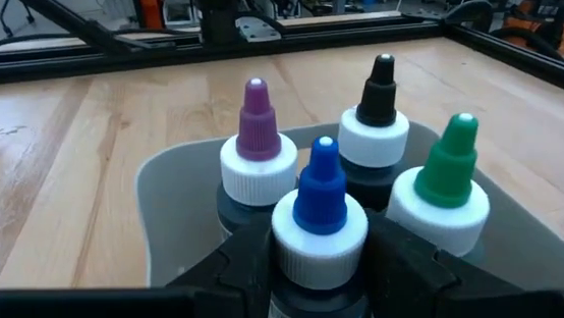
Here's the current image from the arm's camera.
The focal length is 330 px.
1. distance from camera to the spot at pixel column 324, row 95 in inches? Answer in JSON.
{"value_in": 13.5}
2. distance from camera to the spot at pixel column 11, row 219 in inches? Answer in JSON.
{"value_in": 8.4}
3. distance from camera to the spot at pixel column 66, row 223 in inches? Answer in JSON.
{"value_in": 8.3}
